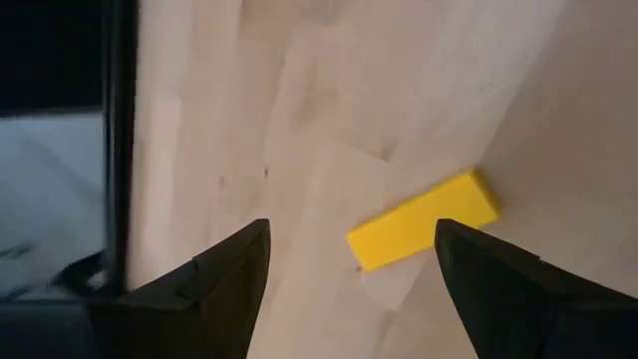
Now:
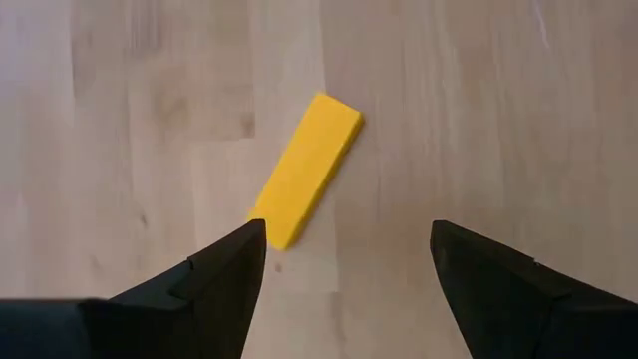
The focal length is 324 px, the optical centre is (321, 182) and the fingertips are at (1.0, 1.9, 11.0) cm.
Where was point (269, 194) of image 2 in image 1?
[371, 230]
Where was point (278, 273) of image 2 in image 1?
[357, 273]
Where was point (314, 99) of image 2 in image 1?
[458, 177]
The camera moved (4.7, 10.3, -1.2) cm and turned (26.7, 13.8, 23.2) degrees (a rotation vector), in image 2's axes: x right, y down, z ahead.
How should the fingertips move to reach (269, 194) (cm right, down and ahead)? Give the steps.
Same point in image 1: (371, 230)
Lens distortion: small
Without the rotation = (371, 230) rotated by (-26.7, -13.8, -23.2) degrees = (347, 390)
Disparity in y = 390 - 194 = 196 px
Pixels from centre = 390 - 182 = 208 px
Depth = (focal length × move down - pixels from centre × move ahead) / disparity = (324 × 10.3 - 208 × (-1.2)) / 196 = (3337.2 - (-249.6)) / 196 = 3586.8 / 196 = 18.3 cm
Right of the camera = (x - centre x) × depth / focal length = (269 - 321) × 18.3 / 324 = -2.9 cm
Down from the camera = (y - centre y) × depth / focal length = (194 - 182) × 18.3 / 324 = 0.7 cm
Offset = (right, down, depth) - fingertips = (-2.9, 0.7, 18.3) - (1.0, 1.9, 11.0) = (-3.9, -1.2, 7.3) cm
Between the fingers? no
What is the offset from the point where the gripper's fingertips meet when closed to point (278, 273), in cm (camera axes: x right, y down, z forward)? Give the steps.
Same point in image 1: (357, 273)
Lens distortion: small
Without the rotation = (357, 273) rotated by (-26.7, -13.8, -23.2) degrees = (357, 457)
Disparity in y = 457 - 273 = 184 px
Pixels from centre = 457 - 182 = 275 px
Depth = (focal length × move down - pixels from centre × move ahead) / disparity = (324 × 10.3 - 275 × (-1.2)) / 184 = (3337.2 - (-330)) / 184 = 3667.2 / 184 = 19.9 cm
Right of the camera = (x - centre x) × depth / focal length = (278 - 321) × 19.9 / 324 = -2.6 cm
Down from the camera = (y - centre y) × depth / focal length = (273 - 182) × 19.9 / 324 = 5.6 cm
Offset = (right, down, depth) - fingertips = (-2.6, 5.6, 19.9) - (1.0, 1.9, 11.0) = (-3.6, 3.7, 8.9) cm
Between the fingers? no
